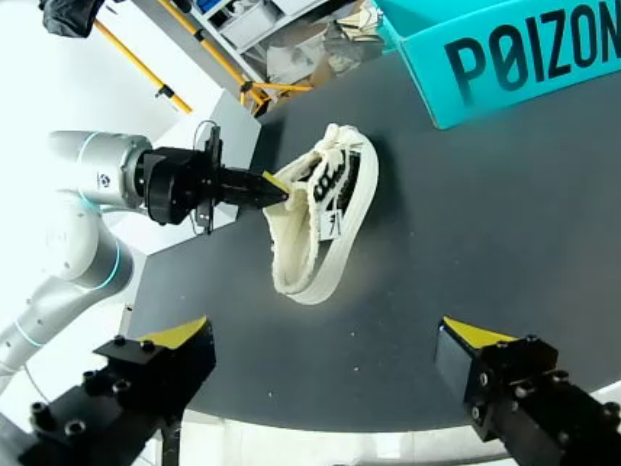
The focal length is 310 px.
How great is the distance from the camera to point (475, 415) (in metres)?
0.068

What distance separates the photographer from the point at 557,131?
0.277m

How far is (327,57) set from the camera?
2012 millimetres

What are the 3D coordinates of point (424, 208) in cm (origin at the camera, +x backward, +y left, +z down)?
(-35.3, -13.9, -2.9)

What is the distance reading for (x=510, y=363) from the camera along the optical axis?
6.0cm

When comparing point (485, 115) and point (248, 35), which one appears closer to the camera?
point (485, 115)

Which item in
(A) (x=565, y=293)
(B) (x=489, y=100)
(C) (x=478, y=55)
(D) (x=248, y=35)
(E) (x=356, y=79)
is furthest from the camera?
(D) (x=248, y=35)

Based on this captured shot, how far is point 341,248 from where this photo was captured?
0.376 m

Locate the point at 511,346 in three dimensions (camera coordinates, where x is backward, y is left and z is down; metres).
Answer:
(-0.069, -0.057, 0.034)

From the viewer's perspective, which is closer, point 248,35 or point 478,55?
point 478,55

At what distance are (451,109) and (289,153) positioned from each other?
1.068ft

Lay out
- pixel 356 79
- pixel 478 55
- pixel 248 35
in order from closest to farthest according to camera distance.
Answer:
pixel 478 55 → pixel 356 79 → pixel 248 35

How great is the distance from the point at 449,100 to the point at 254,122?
0.488 metres

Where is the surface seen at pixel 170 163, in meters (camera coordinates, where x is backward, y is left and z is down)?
(-0.294, 0.149, -0.072)

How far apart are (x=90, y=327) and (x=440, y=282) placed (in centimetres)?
158.7

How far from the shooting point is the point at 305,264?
35.1 centimetres

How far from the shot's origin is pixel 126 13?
1.463m

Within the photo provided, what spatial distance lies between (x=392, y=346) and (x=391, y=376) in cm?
3.3

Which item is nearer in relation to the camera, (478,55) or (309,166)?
(478,55)

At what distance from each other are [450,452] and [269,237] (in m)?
0.797

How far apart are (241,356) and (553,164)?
1.578 feet

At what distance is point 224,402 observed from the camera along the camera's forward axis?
1.256 ft

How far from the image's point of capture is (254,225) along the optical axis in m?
0.532
